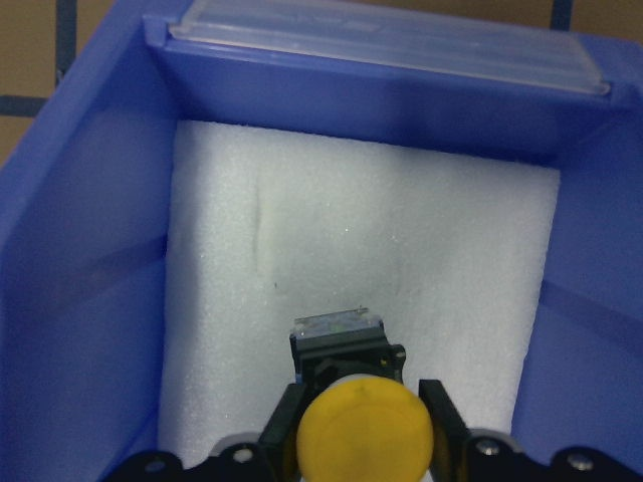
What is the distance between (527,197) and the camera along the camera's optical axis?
0.21 m

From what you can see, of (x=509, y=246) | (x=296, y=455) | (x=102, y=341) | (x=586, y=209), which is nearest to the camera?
(x=296, y=455)

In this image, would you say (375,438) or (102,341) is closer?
(375,438)

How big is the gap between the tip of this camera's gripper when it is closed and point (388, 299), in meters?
0.06

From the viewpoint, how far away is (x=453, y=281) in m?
0.21

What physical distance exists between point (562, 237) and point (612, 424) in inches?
3.03

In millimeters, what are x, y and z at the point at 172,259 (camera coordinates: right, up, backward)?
(-68, -7, -207)

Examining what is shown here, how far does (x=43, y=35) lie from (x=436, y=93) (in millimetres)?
190

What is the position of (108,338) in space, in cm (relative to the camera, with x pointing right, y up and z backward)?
(-7.5, -3.3, -16.2)

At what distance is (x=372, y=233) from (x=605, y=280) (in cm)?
9.2

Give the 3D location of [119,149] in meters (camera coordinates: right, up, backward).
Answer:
(-0.068, 0.031, -0.154)

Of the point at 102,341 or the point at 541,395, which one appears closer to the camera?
the point at 102,341

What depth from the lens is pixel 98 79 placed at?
0.14 meters

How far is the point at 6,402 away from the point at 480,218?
182mm

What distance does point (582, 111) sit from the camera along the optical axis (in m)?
0.17

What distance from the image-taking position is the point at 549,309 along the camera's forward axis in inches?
8.05

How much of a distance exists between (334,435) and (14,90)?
0.22 metres

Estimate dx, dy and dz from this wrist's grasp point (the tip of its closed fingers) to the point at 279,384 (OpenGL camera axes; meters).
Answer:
(-0.033, -0.008, -0.054)

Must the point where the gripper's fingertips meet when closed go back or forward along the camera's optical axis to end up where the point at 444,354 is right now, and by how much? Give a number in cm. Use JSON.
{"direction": "forward", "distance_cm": 5.5}

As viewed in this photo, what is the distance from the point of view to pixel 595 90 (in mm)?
169

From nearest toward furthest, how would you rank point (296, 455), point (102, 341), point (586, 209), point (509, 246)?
point (296, 455)
point (102, 341)
point (586, 209)
point (509, 246)

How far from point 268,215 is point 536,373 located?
0.454 ft

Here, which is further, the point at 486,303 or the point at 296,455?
the point at 486,303

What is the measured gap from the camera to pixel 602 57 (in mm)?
176

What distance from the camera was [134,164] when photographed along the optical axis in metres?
0.17

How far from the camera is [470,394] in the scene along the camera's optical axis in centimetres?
21.8

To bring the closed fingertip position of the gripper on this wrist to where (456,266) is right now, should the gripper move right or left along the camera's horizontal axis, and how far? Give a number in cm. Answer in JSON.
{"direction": "right", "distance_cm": 4.7}
